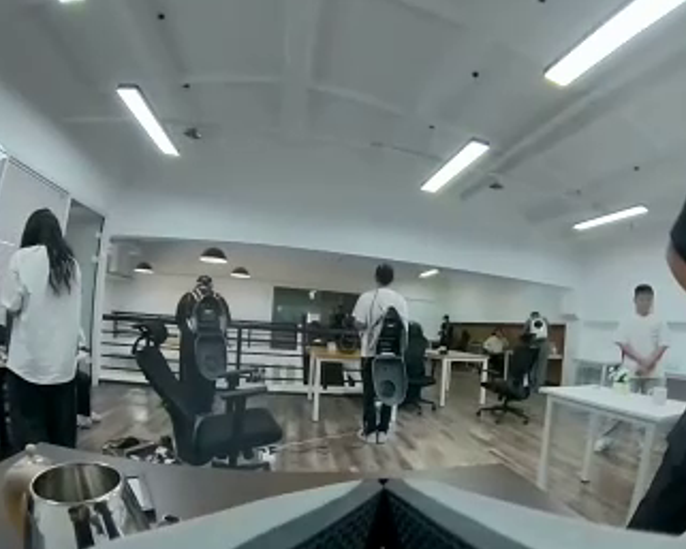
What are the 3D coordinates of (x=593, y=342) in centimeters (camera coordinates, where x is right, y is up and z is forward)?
(447.7, -111.3, 469.9)

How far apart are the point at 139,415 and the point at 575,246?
761.6 centimetres

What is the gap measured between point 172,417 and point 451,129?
4153 millimetres

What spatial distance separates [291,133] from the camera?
4.311 metres

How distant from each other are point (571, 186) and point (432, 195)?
2167mm

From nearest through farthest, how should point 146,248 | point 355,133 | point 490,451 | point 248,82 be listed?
1. point 490,451
2. point 248,82
3. point 355,133
4. point 146,248

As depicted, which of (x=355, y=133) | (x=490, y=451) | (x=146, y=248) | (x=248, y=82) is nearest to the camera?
(x=490, y=451)

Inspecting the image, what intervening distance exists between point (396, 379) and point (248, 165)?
368.4 cm

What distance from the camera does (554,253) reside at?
5.486m

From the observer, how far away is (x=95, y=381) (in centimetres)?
391.0

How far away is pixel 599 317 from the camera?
465.4cm

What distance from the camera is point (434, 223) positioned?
5129 millimetres

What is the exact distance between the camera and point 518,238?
5366 millimetres

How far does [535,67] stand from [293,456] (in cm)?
415.1

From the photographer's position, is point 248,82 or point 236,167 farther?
point 236,167

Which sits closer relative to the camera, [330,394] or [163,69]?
[163,69]

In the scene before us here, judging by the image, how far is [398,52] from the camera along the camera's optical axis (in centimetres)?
291.7

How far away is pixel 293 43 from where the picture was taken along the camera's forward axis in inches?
117.33

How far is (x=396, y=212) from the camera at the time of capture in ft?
16.532

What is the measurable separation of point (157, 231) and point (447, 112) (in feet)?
13.521

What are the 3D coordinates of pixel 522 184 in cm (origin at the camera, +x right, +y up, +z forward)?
(262.8, 141.8, 438.3)

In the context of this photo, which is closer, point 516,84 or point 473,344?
point 516,84

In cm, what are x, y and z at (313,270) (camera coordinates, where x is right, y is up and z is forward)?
(-54.9, 8.2, 595.3)
